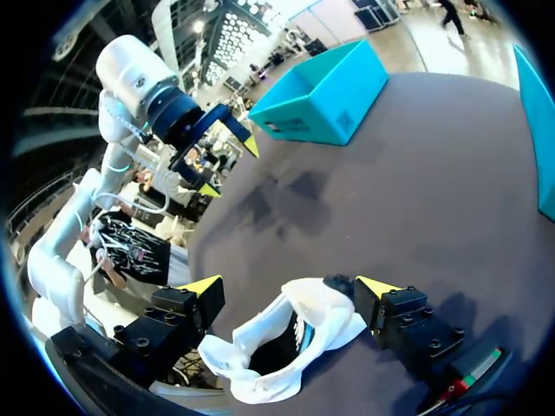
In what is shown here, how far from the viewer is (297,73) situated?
22.21 inches

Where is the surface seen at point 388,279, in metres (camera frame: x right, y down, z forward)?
(0.129, 0.086, 0.202)

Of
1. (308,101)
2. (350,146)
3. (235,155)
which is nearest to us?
(308,101)

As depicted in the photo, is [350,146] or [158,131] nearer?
[158,131]

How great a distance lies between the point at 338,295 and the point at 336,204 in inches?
7.26

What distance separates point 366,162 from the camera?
311 millimetres

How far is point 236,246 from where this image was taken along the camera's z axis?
492mm

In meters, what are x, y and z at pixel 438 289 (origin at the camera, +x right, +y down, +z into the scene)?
(0.177, 0.091, 0.149)

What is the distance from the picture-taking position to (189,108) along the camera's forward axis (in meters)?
0.172

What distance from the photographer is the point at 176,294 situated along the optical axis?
71 mm

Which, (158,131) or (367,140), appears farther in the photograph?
(367,140)

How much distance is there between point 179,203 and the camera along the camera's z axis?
2.805 meters

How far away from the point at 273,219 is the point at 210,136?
3.094 m

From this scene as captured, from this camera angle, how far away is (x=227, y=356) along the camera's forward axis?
16.8cm

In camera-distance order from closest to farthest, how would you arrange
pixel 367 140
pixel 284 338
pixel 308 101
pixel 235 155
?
pixel 284 338 < pixel 308 101 < pixel 367 140 < pixel 235 155

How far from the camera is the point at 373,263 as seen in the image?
0.227 meters

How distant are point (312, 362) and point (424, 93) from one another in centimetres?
57.4

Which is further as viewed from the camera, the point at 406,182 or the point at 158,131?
the point at 406,182

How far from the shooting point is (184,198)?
276.5 cm

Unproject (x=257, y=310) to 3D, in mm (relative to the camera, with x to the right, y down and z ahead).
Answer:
(-64, 197, 328)

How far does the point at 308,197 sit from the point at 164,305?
34.1 cm

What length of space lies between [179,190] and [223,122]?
8.948 ft

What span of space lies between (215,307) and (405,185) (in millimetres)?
285
